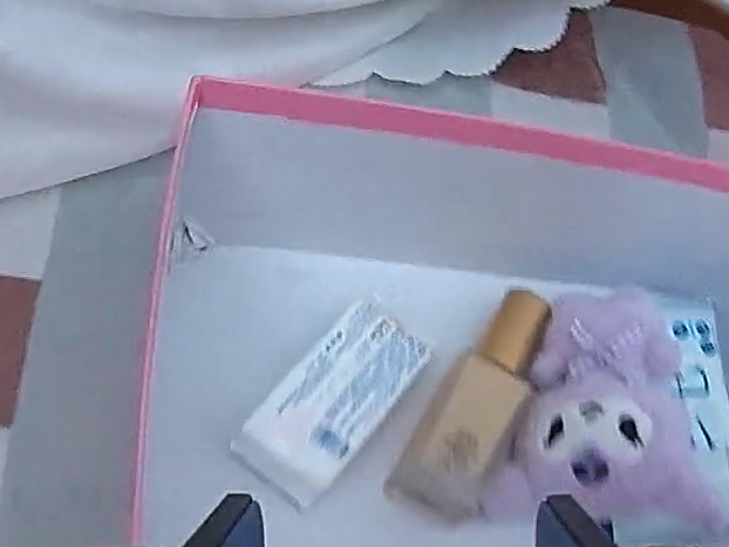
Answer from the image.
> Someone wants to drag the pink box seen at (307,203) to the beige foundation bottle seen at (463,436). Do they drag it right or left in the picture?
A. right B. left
A
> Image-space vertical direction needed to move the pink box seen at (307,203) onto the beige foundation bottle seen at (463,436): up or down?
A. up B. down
B
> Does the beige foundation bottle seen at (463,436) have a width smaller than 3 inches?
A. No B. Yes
B
